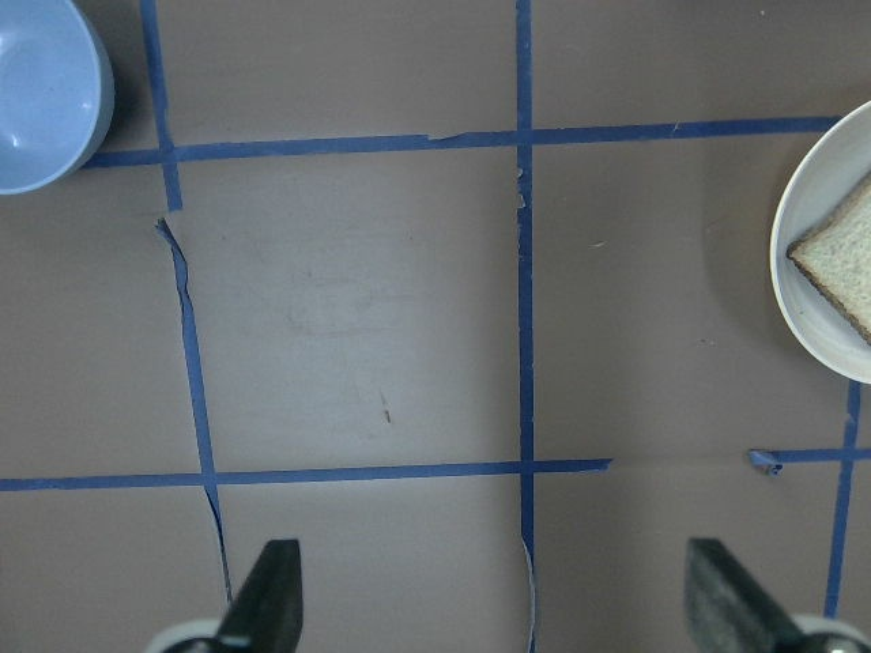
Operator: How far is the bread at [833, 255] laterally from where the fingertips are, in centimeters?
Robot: Looks like 24.8 centimeters right.
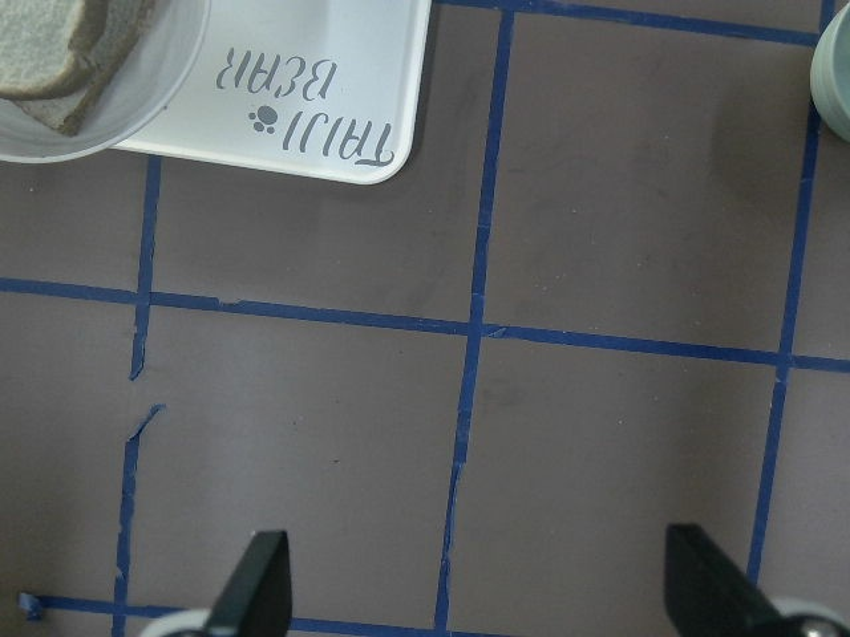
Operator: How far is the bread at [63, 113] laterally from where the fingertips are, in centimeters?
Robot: Looks like 23.2 centimeters left.
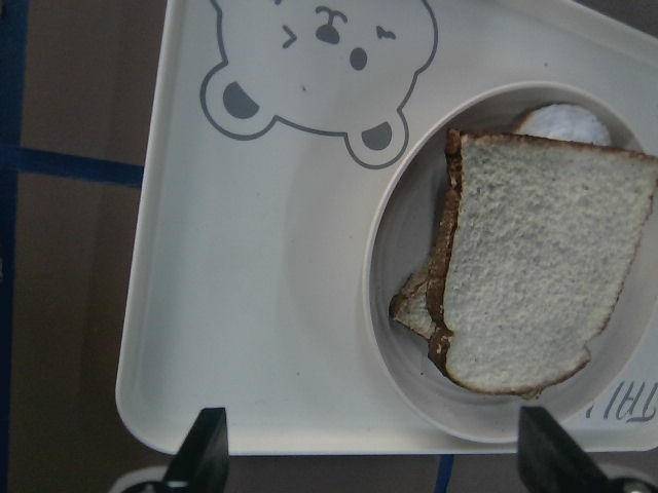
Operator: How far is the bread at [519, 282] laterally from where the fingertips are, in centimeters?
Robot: Looks like 8.1 centimeters right.
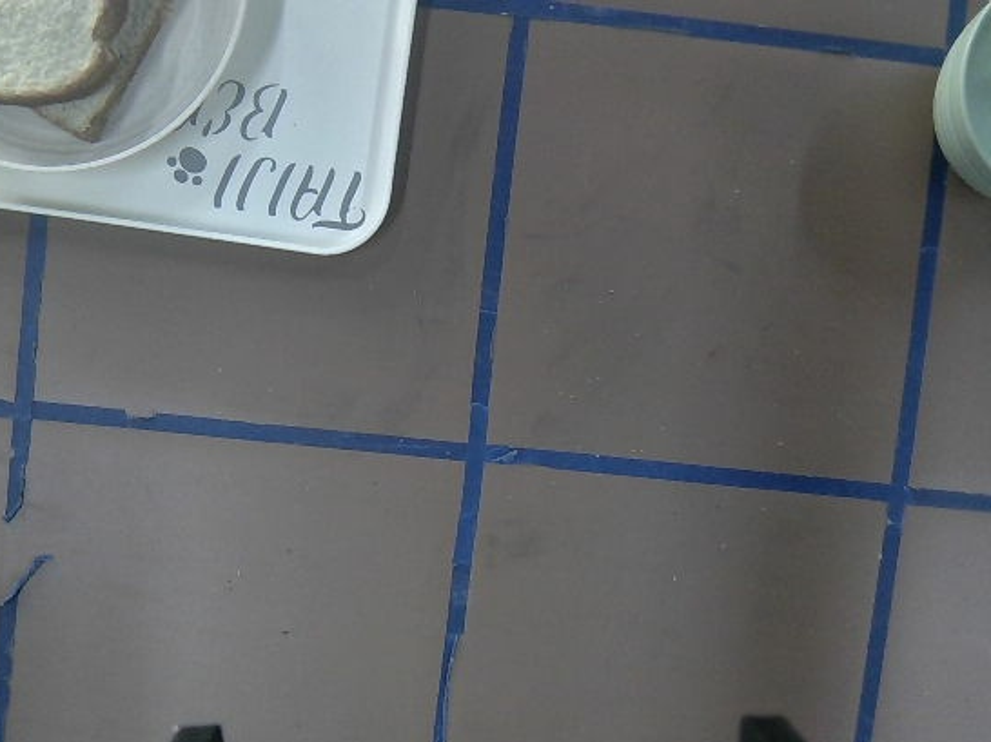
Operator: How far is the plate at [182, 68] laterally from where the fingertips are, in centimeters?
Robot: Looks like 13.5 centimeters left.
